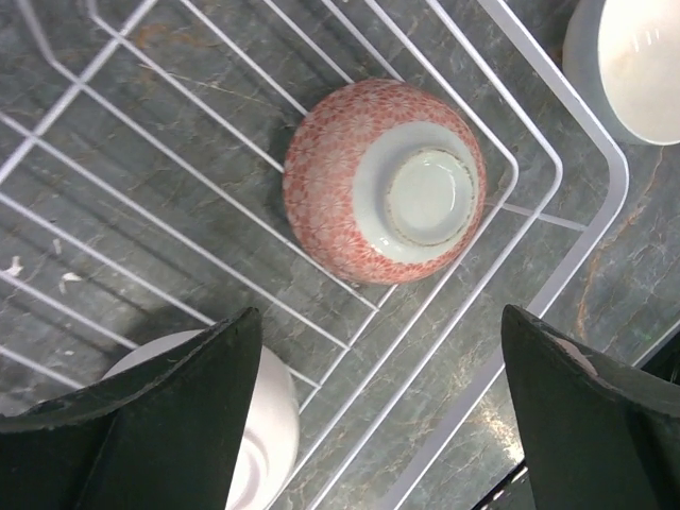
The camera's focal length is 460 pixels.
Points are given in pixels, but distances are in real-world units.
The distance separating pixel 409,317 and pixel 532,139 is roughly 15.3 cm.
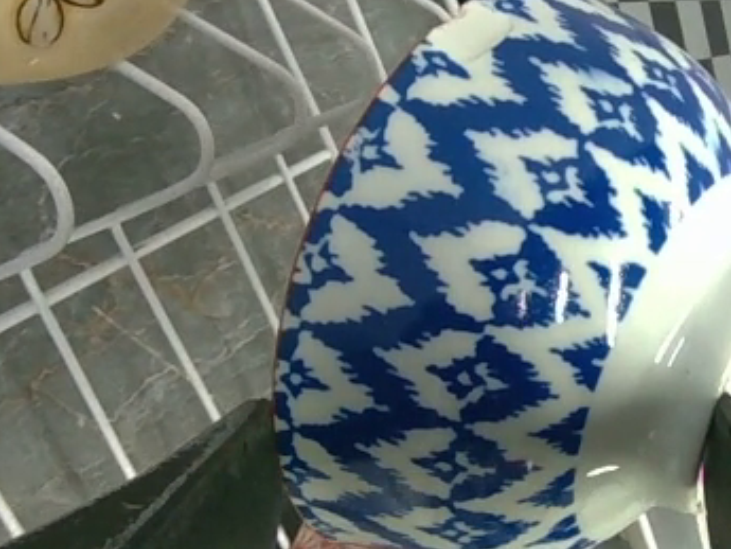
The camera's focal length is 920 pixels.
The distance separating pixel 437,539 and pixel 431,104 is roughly 6.7 cm.
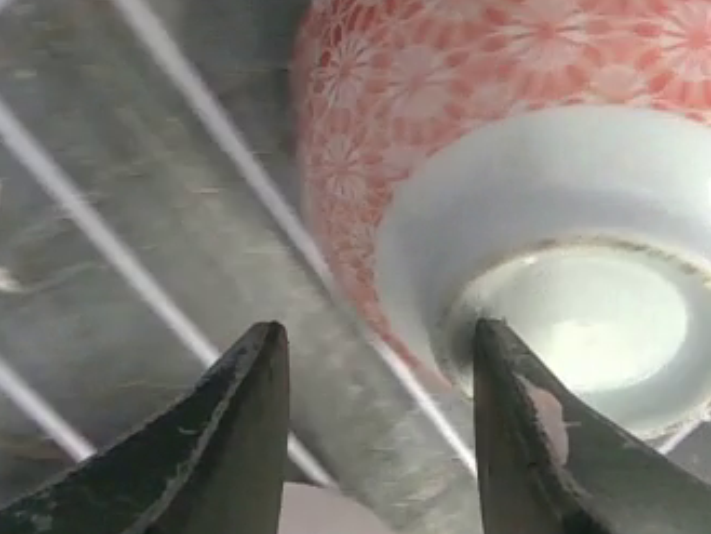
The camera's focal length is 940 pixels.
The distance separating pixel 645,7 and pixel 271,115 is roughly 9.7 cm.
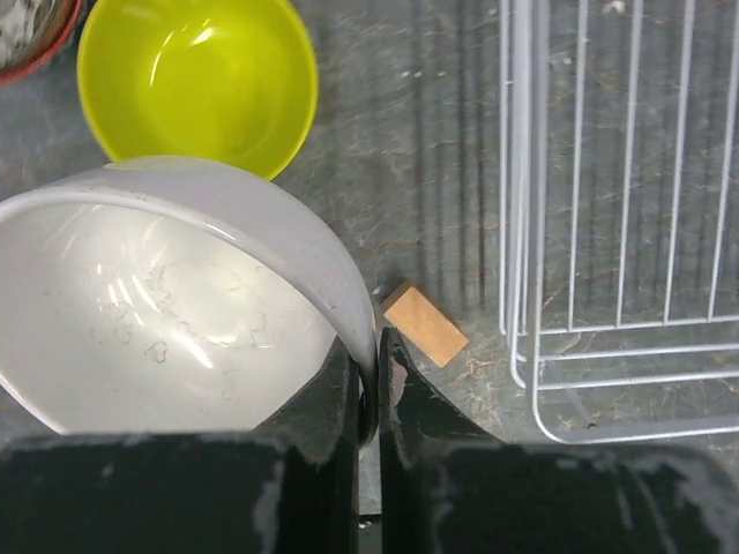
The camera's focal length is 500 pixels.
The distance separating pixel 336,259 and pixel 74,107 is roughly 24.5 cm.
